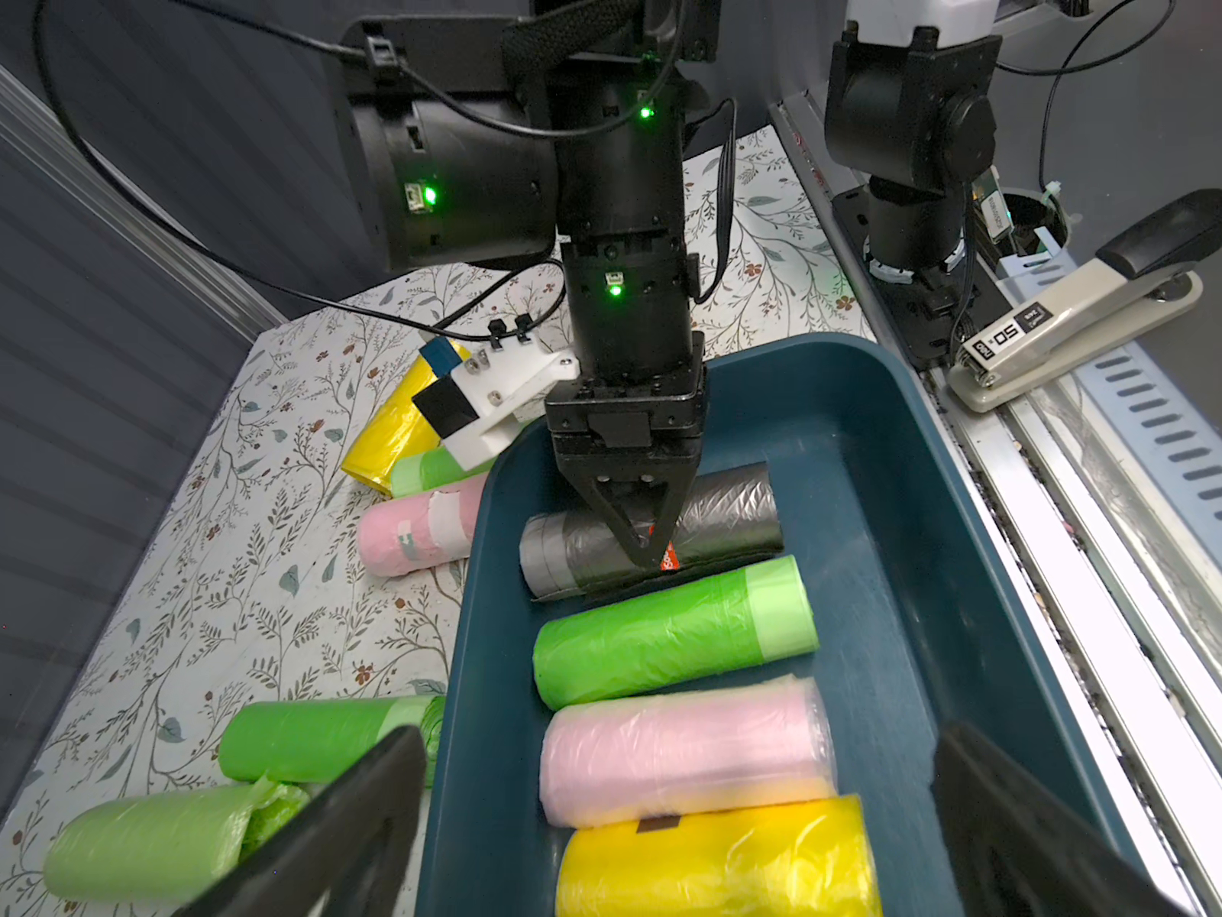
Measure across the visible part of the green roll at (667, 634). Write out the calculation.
True size ≈ 14.3 cm
Edge pixels: (534, 667), (807, 601)
Size in pixels = √((807 − 534)² + (667 − 601)²) = 281 px
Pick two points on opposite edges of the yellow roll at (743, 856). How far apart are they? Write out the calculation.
True size ≈ 12.5 cm
Edge pixels: (564, 856), (871, 856)
Size in pixels = 871 − 564 = 307 px
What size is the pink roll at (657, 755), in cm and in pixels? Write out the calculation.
True size ≈ 12.8 cm
Edge pixels: (540, 770), (829, 734)
Size in pixels = √((829 − 540)² + (770 − 734)²) = 291 px
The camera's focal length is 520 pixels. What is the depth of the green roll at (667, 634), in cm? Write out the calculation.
Depth = focal length × true size / size in pixels = 520 × 14.3 / 281 = 26.5 cm
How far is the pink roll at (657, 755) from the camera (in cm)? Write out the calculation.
Depth = focal length × true size / size in pixels = 520 × 12.8 / 291 = 22.9 cm
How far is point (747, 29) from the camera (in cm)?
53.7
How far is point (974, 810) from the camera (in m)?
0.082
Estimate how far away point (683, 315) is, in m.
0.227
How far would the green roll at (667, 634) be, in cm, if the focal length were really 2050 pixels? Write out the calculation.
Depth = focal length × true size / size in pixels = 2050 × 14.3 / 281 = 104.3 cm
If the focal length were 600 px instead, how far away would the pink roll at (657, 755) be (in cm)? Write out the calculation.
Depth = focal length × true size / size in pixels = 600 × 12.8 / 291 = 26.4 cm
